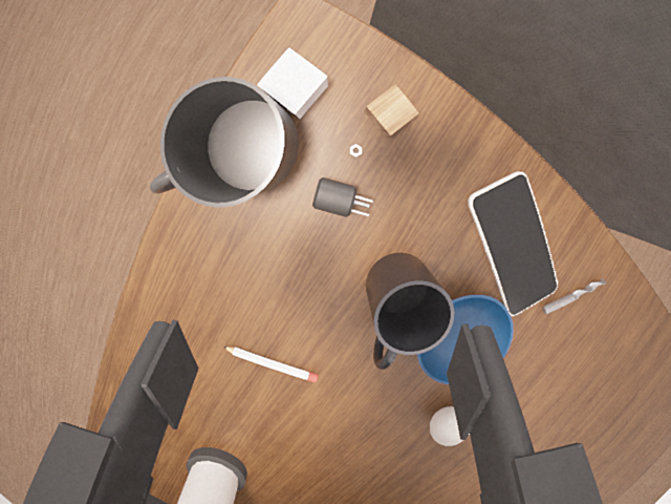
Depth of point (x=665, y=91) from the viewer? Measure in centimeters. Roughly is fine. 34cm.
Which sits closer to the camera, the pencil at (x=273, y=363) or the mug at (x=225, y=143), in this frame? The mug.
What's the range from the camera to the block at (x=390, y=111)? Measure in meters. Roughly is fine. 0.27m.
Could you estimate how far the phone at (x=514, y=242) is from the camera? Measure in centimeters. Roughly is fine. 33cm.
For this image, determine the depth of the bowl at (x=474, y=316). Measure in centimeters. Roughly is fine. 36cm.
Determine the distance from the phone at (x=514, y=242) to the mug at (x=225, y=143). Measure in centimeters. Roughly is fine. 30cm.
